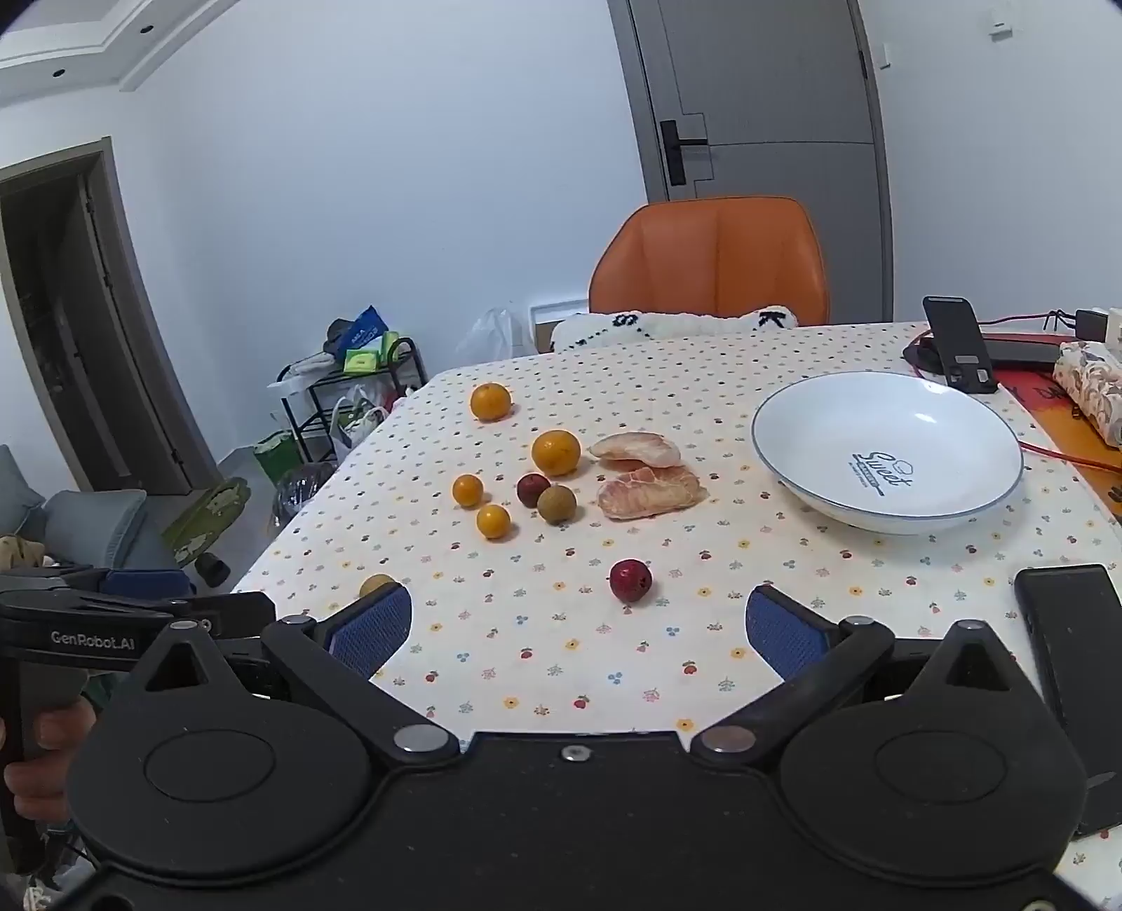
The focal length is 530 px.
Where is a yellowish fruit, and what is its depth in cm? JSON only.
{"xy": [555, 450], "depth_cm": 41.4}
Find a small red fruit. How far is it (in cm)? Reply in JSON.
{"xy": [629, 580], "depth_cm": 28.7}
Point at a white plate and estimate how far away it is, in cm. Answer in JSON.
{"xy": [894, 453], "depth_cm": 35.2}
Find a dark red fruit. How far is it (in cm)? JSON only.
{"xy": [531, 485], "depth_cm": 39.4}
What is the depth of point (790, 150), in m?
1.448
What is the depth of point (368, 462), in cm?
52.4
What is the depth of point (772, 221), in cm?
81.9
